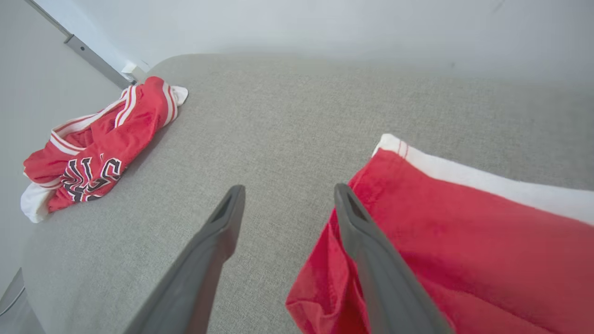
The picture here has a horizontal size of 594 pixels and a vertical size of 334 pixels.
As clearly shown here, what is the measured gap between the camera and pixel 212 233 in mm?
79

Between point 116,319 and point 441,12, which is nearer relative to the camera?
point 116,319

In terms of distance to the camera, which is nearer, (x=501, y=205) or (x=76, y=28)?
(x=501, y=205)

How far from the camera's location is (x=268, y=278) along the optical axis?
0.631 ft

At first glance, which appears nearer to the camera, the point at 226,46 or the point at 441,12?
the point at 441,12

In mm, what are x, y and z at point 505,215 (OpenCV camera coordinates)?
(159, 24, 169)

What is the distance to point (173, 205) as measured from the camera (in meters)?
0.26

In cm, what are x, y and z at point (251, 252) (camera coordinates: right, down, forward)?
(-4.2, 6.2, 20.6)

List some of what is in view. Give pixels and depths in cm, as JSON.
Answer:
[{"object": "red shorts", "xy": [463, 222], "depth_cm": 17.6}]

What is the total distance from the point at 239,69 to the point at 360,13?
211mm

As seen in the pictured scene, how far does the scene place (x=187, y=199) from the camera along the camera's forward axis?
0.26 m

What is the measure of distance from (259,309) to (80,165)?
33.0cm

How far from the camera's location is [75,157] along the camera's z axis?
0.32m

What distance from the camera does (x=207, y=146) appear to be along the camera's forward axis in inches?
11.22

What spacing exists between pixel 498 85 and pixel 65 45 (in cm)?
120.1

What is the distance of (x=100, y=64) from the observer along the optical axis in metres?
0.84

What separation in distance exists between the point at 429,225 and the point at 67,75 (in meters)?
1.19

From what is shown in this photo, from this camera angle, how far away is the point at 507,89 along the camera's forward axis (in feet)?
0.70
